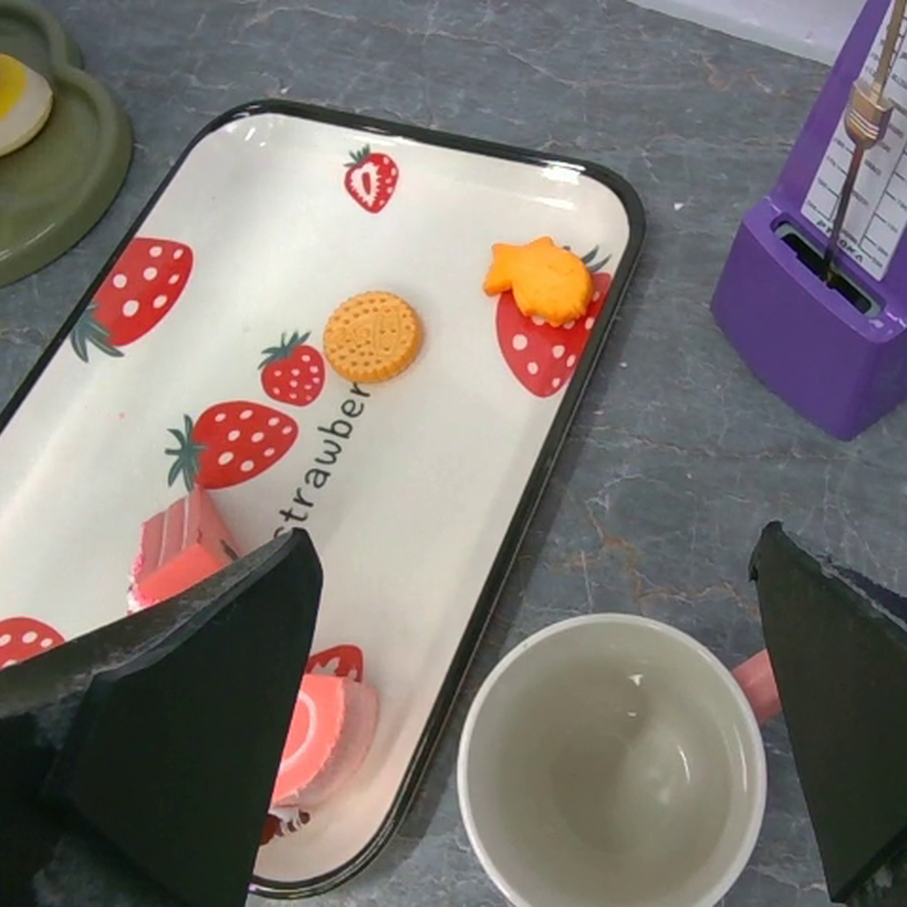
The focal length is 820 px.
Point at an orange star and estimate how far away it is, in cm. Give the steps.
Position in the image: (541, 282)
Edge pixels: (521, 311), (559, 246)
Span in pixels = sqrt((559 - 521)**2 + (311 - 246)**2) = 75 px
True span ~ 3.6 cm
Depth = focal length * true span / span in pixels = 820 * 3.6 / 75 = 39.4 cm
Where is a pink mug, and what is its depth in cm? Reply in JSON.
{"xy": [615, 758], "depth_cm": 27.8}
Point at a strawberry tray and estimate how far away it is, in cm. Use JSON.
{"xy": [410, 456], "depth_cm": 37.2}
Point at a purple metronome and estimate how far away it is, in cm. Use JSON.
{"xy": [902, 210], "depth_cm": 27.5}
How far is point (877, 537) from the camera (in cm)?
33.4
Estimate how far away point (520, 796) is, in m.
0.233
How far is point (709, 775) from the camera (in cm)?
24.5
